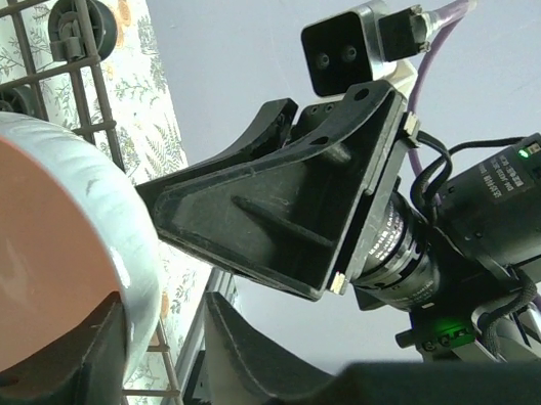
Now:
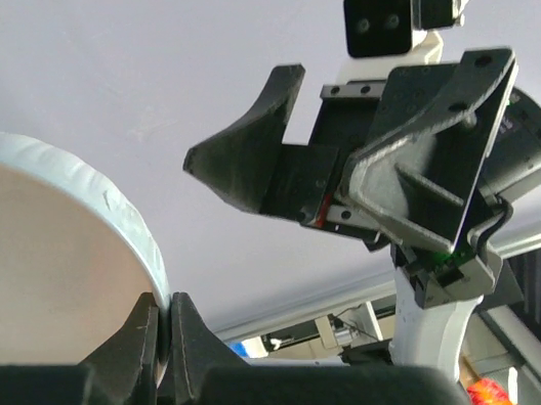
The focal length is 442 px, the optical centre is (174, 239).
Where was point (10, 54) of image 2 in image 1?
[213, 51]
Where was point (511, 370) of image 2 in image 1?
out of view
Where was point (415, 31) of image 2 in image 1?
moved
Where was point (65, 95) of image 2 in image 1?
[250, 104]
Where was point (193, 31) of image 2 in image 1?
hidden
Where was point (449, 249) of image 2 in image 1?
moved
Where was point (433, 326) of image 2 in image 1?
out of view
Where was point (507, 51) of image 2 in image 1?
moved
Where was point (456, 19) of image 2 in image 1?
moved
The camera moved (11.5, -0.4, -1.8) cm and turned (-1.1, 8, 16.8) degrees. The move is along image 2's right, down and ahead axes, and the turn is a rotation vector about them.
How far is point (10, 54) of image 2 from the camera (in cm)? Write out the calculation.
Match in image 1: (213, 51)
Lens distortion: small
With the camera's turn undone = (213, 51) rotated by (1.1, -8, -16.8) degrees = (94, 46)
Parallax in x = 94 − 10 = 84 px
Pixels from centre = 94 − 174 = -80 px
Depth = (focal length × move right − pixels from centre × move ahead) ÷ parallax = (442 × 11.5 − (-80) × (-1.8)) ÷ 84 = (5083 − 144) ÷ 84 = 4939 ÷ 84 = 58.8 cm
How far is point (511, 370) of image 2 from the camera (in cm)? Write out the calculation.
Match in image 1: out of view, so can't triangulate
Estimated depth ≈ 336.8 cm
